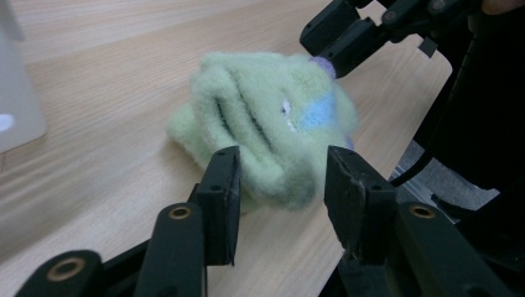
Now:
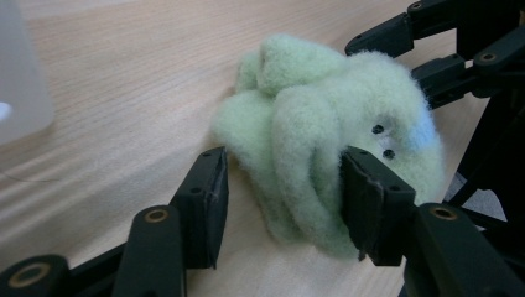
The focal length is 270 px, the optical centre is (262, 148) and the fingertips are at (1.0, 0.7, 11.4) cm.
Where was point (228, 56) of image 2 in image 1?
[187, 76]
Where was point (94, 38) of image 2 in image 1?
[77, 72]
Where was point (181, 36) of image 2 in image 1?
[147, 65]
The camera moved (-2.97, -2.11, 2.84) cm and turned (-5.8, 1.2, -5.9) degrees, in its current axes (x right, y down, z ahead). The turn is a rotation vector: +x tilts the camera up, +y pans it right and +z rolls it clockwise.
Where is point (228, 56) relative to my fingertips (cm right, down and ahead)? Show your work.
In image 1: (187, 76)
Lens distortion: small
Without the rotation = (187, 76) rotated by (5.8, -1.2, 5.9) degrees = (188, 37)
Parallax in x = 188 − 228 = -40 px
Pixels from centre = 188 − 262 = -74 px
Depth = (focal length × move right − pixels from centre × move ahead) ÷ parallax = (270 × (-2.97) − (-74) × 2.84) ÷ (-40) = (-801.9 − (-210.16)) ÷ (-40) = -591.74 ÷ (-40) = 14.8 cm
Right of the camera = (x − centre x) × depth ÷ focal length = (228 − 262) × 14.8 ÷ 270 = -1.9 cm
Down from the camera = (y − centre y) × depth ÷ focal length = (56 − 148) × 14.8 ÷ 270 = -5.0 cm
From the fingertips = (right, down, depth) − fingertips = (-1.9, -5.0, 14.8) − (1.0, 0.7, 11.4) = (-2.9, -5.7, 3.4) cm
Would the fingertips close on that exact spot? no
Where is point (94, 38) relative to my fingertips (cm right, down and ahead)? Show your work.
In image 1: (77, 72)
Lens distortion: small
Without the rotation = (77, 72) rotated by (5.8, -1.2, 5.9) degrees = (72, 20)
Parallax in x = 72 − 94 = -22 px
Pixels from centre = 72 − 262 = -190 px
Depth = (focal length × move right − pixels from centre × move ahead) ÷ parallax = (270 × (-2.97) − (-190) × 2.84) ÷ (-22) = (-801.9 − (-539.6)) ÷ (-22) = -262.3 ÷ (-22) = 11.9 cm
Right of the camera = (x − centre x) × depth ÷ focal length = (94 − 262) × 11.9 ÷ 270 = -7.4 cm
Down from the camera = (y − centre y) × depth ÷ focal length = (38 − 148) × 11.9 ÷ 270 = -4.8 cm
From the fingertips = (right, down, depth) − fingertips = (-7.4, -4.8, 11.9) − (1.0, 0.7, 11.4) = (-8.4, -5.5, 0.5) cm
Would the fingertips close on that exact spot? no
